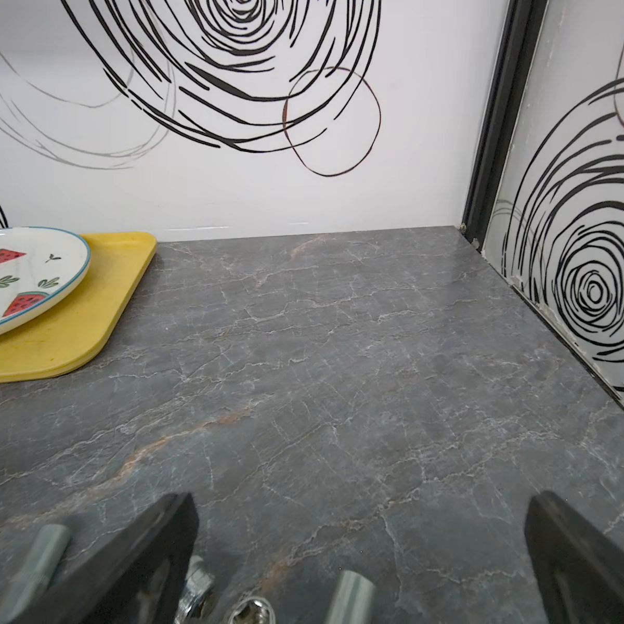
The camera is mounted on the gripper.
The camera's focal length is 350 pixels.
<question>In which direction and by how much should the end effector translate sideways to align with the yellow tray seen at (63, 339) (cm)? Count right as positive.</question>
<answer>-24.9</answer>
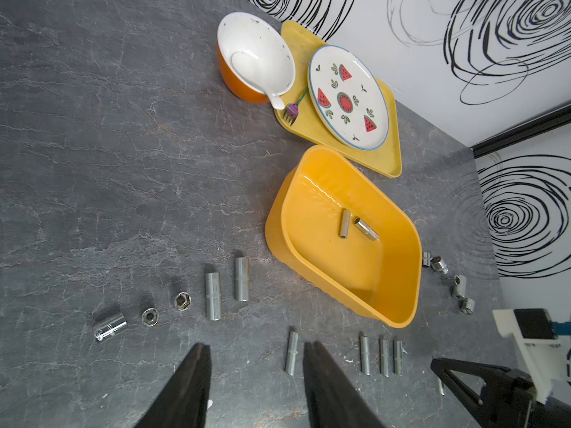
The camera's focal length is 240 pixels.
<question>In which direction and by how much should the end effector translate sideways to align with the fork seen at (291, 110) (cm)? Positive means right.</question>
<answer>5.7</answer>
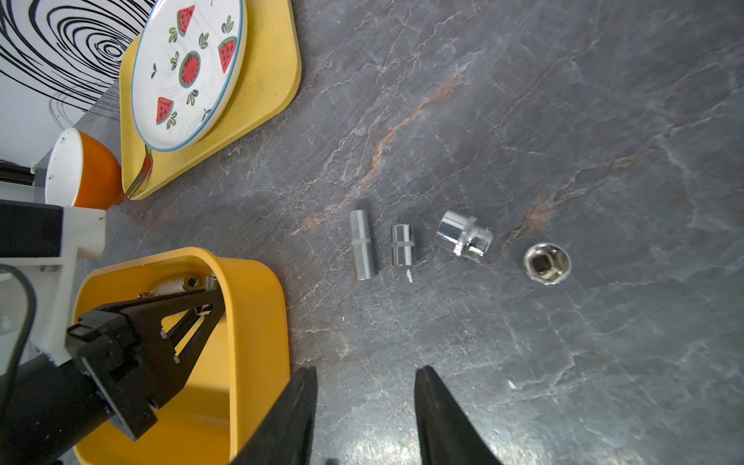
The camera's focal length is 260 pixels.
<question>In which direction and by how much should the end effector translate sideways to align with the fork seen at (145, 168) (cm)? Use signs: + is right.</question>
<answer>-29.2</answer>
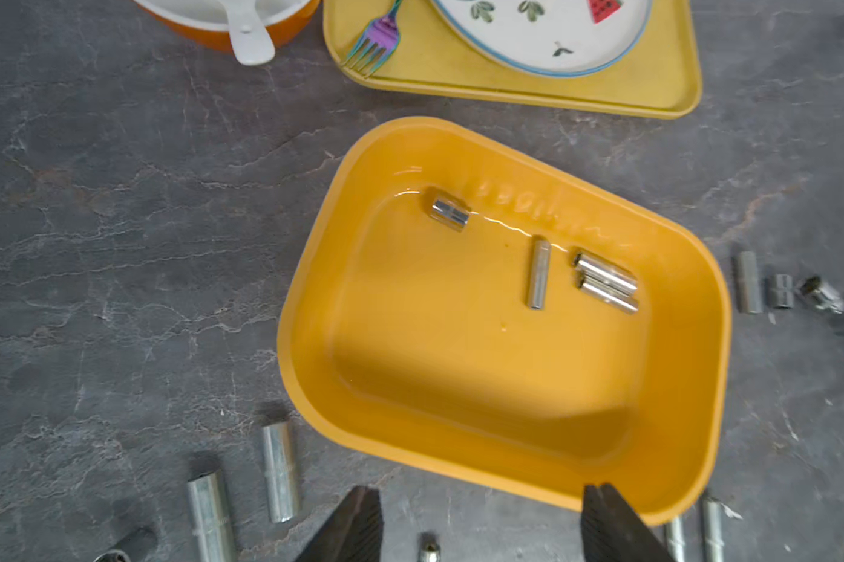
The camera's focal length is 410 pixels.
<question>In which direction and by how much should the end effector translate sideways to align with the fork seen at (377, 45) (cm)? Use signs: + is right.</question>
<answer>-7.2</answer>
